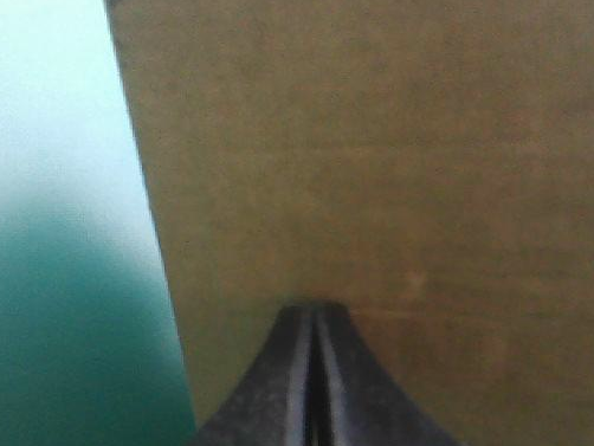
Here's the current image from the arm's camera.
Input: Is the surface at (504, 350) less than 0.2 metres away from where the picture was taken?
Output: Yes.
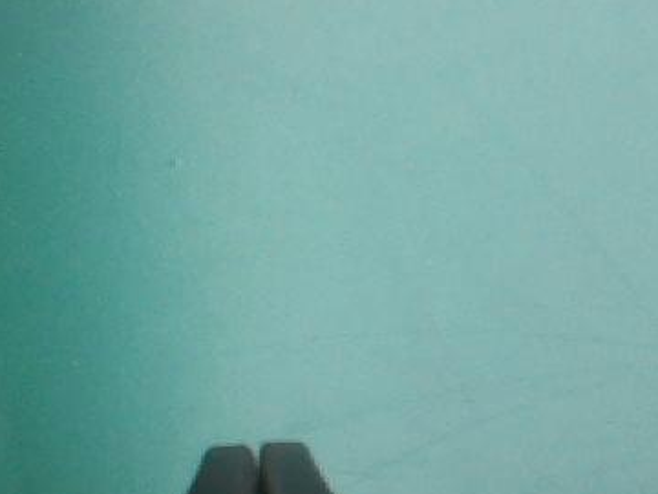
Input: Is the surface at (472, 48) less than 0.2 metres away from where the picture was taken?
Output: No.
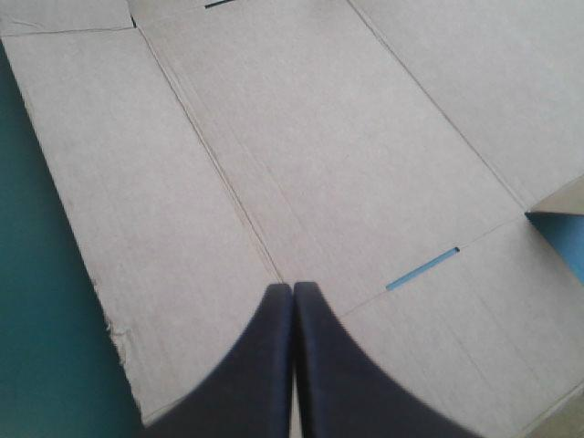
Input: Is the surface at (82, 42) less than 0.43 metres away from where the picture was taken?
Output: Yes.
